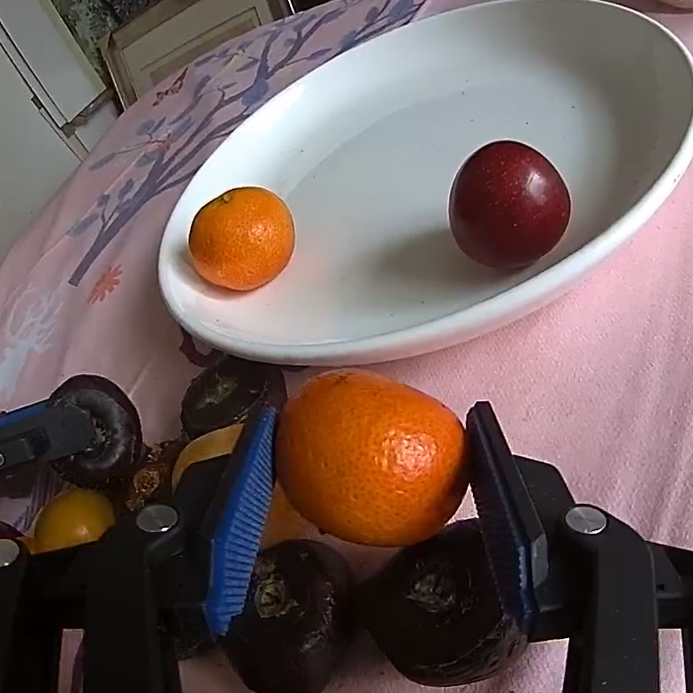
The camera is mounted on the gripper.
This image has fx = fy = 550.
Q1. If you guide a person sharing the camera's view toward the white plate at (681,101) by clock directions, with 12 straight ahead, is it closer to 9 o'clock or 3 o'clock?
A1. 3 o'clock

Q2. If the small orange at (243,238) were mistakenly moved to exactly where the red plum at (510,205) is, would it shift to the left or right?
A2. right

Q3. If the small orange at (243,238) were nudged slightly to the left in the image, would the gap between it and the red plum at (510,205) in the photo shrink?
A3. no

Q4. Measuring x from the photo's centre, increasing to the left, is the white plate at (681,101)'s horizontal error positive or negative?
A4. negative

